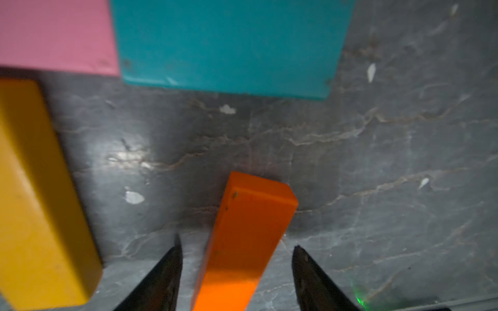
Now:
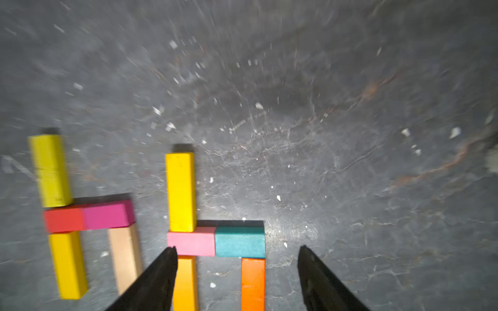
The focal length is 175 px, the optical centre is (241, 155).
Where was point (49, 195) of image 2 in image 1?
out of view
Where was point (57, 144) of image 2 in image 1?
out of view
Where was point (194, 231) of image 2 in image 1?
out of view
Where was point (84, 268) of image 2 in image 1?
out of view
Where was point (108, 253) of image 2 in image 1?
out of view
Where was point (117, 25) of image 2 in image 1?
out of view
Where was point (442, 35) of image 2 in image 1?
out of view
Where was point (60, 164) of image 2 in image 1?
out of view
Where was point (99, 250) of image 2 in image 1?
out of view
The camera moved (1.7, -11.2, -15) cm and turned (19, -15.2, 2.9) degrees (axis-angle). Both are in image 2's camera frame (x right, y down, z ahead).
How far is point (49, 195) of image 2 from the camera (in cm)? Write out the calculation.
Same point in image 1: out of view, so can't triangulate
Depth by eye: about 21.8 cm
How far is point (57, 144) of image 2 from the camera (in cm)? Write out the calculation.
Same point in image 1: out of view, so can't triangulate
Depth by eye: about 21.7 cm
